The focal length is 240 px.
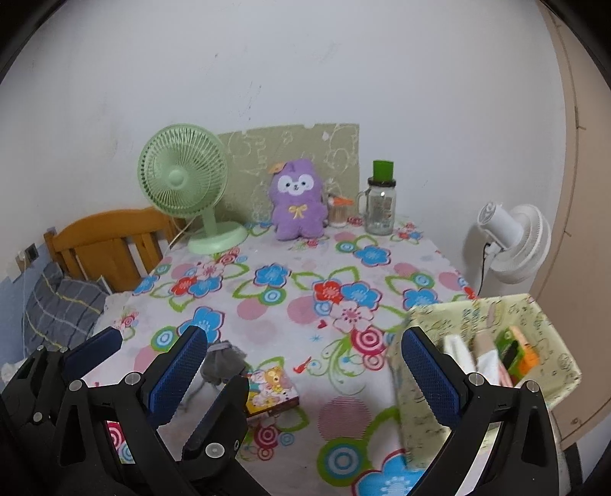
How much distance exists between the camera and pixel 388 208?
545mm

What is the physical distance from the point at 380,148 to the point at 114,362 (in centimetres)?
80.5

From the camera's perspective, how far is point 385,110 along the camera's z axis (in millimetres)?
542

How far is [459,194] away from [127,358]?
98.8cm

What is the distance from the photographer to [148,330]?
1.105 feet

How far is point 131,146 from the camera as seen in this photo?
56.2 centimetres

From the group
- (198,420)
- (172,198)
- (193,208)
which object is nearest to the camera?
(198,420)

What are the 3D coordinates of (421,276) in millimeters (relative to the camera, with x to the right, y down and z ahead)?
(233, 30, 425)

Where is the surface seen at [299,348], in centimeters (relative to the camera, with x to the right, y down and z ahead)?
(-0.6, 12.0, 30.8)

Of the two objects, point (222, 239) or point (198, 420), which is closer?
point (198, 420)

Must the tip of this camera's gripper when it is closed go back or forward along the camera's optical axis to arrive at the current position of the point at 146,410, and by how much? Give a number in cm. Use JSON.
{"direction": "back", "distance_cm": 7.4}

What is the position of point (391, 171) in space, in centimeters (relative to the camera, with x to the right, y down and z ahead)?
(21.2, -21.8, 51.1)

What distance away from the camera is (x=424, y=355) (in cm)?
8.4

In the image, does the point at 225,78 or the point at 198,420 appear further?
the point at 225,78

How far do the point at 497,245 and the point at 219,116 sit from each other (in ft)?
3.12

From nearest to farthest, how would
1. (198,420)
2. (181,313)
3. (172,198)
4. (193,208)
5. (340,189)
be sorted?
(198,420) < (181,313) < (172,198) < (193,208) < (340,189)

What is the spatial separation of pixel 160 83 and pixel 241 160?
1.309 feet

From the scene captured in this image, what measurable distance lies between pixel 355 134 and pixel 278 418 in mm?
673

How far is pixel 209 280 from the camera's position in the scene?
465mm

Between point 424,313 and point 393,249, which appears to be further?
point 393,249

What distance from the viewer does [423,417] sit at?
14.1 centimetres

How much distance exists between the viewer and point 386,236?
1.897 ft

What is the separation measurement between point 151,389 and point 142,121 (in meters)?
0.82

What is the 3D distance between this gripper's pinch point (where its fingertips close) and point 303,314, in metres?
0.24

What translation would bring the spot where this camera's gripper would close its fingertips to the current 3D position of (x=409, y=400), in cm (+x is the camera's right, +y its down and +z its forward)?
(9.9, 9.4, 4.8)

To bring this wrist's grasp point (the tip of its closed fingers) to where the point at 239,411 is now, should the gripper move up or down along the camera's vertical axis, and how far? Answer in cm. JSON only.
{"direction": "down", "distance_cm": 2.7}

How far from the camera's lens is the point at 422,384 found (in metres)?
0.08
